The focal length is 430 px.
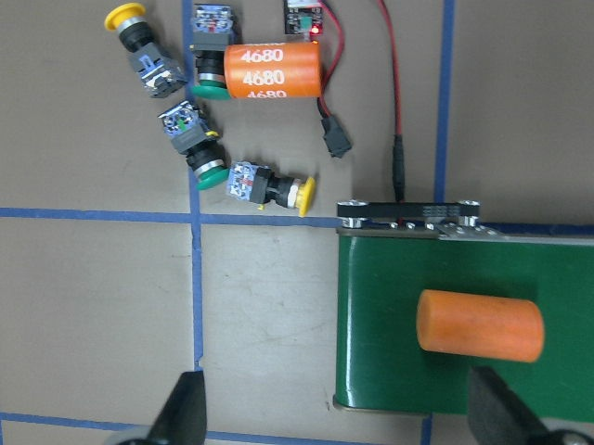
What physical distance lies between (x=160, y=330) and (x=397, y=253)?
0.876 feet

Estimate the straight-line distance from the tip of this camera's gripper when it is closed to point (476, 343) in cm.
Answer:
19.7

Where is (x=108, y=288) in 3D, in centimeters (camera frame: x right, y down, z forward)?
(-20.2, 6.8, 45.5)

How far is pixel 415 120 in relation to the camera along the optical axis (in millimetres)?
399

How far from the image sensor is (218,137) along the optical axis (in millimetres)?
418

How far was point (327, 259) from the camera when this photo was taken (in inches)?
16.86

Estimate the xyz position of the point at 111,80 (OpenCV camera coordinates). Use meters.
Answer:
(-0.184, -0.141, 0.421)

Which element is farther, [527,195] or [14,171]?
[14,171]

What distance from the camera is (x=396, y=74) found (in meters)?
0.39

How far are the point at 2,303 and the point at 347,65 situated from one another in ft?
1.46

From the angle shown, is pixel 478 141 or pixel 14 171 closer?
pixel 478 141

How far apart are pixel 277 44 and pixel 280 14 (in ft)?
0.16

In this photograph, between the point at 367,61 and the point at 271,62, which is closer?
the point at 271,62

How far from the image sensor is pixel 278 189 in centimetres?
39.1

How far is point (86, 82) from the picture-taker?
424mm

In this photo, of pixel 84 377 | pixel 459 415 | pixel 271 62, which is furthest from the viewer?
pixel 84 377

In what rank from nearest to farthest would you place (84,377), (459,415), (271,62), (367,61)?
1. (271,62)
2. (367,61)
3. (459,415)
4. (84,377)

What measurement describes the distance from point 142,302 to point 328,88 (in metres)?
0.29

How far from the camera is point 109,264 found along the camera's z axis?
0.45 metres

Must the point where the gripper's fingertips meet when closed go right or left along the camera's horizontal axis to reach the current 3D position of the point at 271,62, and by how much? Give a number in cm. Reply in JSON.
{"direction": "left", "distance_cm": 3.6}

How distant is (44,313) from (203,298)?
0.591 ft

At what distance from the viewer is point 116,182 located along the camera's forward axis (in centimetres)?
43.7

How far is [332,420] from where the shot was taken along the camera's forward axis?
0.45 meters

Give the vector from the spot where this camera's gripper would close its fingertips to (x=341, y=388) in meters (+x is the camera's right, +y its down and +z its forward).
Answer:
(0.023, 0.085, 0.212)

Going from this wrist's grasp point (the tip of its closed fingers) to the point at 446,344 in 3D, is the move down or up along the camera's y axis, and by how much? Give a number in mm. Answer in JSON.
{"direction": "down", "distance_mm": 32}

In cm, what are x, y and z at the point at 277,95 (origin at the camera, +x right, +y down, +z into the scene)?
(-2.0, -11.4, 37.9)

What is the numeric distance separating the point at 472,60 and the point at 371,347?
270 millimetres
